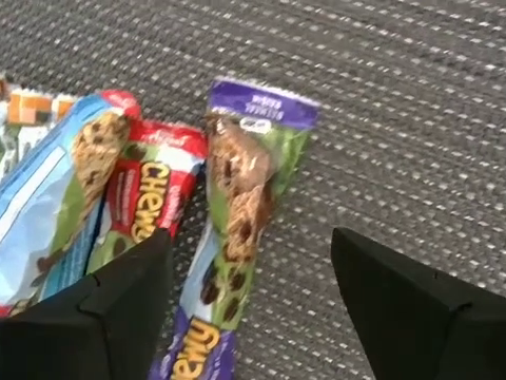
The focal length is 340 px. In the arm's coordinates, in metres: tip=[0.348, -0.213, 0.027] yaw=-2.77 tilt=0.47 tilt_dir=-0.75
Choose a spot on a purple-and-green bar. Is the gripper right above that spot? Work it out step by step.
Purple-and-green bar: at (235, 226)
Where the gripper would land: (264, 243)
Gap right in the image ≈ -0.009 m
Gap up in the image ≈ 0.005 m
Image right, in the arm's axes = (cos(yaw), sin(yaw)) = (cos(-2.77), sin(-2.77)) = (-0.932, -0.363)
Image up, in the arm's axes = (-sin(yaw), cos(yaw)) = (0.363, -0.932)
Move = gap right * image right + gap up * image up = -0.009 * (-0.932, -0.363) + 0.005 * (0.363, -0.932) = (0.010, -0.001) m
Goal = tip + move = (0.348, -0.213) + (0.010, -0.001) = (0.358, -0.214) m
Length of the move = sqrt(0.010^2 + (-0.001)^2) = 0.010 m
Lined up (within 0.02 m)? 0.010 < 0.02, so yes
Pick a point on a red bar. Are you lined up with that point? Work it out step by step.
Red bar: at (147, 195)
Where the gripper would land: (264, 243)
Gap right in the image ≈ -0.044 m
Gap up in the image ≈ 0.016 m
Image right, in the arm's axes = (cos(yaw), sin(yaw)) = (cos(-2.77), sin(-2.77)) = (-0.932, -0.363)
Image up, in the arm's axes = (-sin(yaw), cos(yaw)) = (0.363, -0.932)
Move = gap right * image right + gap up * image up = -0.044 * (-0.932, -0.363) + 0.016 * (0.363, -0.932) = (0.047, 0.001) m
Goal = tip + move = (0.348, -0.213) + (0.047, 0.001) = (0.395, -0.212) m
Length of the move = sqrt(0.047^2 + 0.001^2) = 0.047 m
Lined up (within 0.02 m)? 0.047 >= 0.02, so no
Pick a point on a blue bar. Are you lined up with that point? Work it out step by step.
Blue bar: at (31, 223)
Where the gripper would land: (264, 243)
Gap right in the image ≈ -0.076 m
Gap up in the image ≈ 0.006 m
Image right, in the arm's axes = (cos(yaw), sin(yaw)) = (cos(-2.77), sin(-2.77)) = (-0.932, -0.363)
Image up, in the arm's axes = (-sin(yaw), cos(yaw)) = (0.363, -0.932)
Move = gap right * image right + gap up * image up = -0.076 * (-0.932, -0.363) + 0.006 * (0.363, -0.932) = (0.073, 0.022) m
Goal = tip + move = (0.348, -0.213) + (0.073, 0.022) = (0.421, -0.191) m
Length of the move = sqrt(0.073^2 + 0.022^2) = 0.076 m
Lined up (within 0.02 m)? 0.076 >= 0.02, so no
